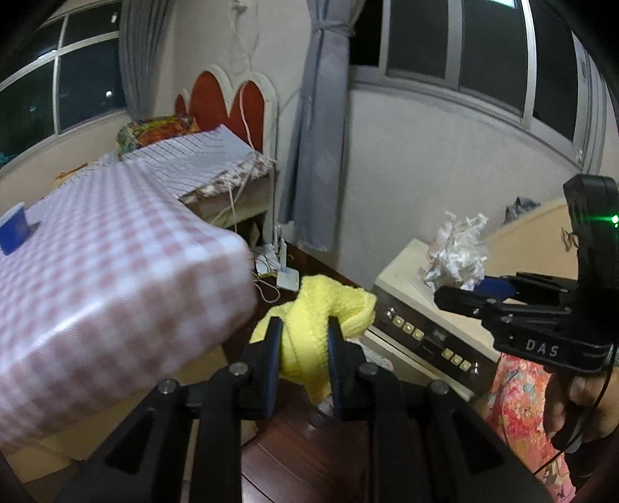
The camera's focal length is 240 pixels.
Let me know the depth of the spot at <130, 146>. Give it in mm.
1189
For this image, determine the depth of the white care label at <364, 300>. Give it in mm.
Not in this picture.
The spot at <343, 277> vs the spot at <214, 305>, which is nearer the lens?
spot at <214, 305>
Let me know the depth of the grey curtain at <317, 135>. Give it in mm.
709
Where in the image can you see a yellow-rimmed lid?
No yellow-rimmed lid in view.
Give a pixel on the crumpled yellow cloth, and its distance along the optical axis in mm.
<317, 309>, 113 millimetres
